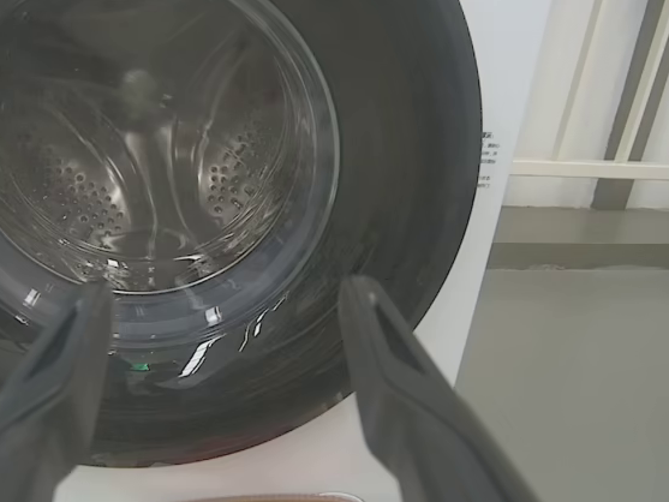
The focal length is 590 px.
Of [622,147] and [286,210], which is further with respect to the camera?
[622,147]

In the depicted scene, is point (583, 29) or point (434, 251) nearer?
point (434, 251)

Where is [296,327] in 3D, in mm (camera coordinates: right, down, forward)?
(-31, 60, 471)

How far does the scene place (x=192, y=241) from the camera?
47.9cm

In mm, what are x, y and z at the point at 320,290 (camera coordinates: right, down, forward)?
(-12, 30, 466)

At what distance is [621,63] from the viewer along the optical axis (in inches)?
65.59

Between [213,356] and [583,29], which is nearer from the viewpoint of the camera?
[213,356]

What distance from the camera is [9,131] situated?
15.74 inches

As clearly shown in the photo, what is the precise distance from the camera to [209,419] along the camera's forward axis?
0.470m

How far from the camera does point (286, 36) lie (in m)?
0.396

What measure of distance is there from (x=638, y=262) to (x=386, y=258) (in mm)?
1316

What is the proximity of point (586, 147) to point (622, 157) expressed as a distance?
3.91 inches

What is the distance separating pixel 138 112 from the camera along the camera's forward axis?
16.63 inches

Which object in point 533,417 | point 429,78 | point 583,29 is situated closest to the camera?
point 429,78

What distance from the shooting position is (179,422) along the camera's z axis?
46.5 centimetres

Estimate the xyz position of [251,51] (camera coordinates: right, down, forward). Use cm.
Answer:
(-5.7, -14.2, 40.5)

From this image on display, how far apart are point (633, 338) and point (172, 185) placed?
103.6 cm

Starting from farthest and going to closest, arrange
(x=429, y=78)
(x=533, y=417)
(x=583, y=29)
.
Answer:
(x=583, y=29) → (x=533, y=417) → (x=429, y=78)

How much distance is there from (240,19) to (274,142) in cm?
9.7

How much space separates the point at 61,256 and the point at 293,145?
21.0 cm

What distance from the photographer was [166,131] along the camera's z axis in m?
0.434

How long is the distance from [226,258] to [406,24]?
0.231 metres

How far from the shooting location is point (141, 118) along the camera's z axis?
425mm
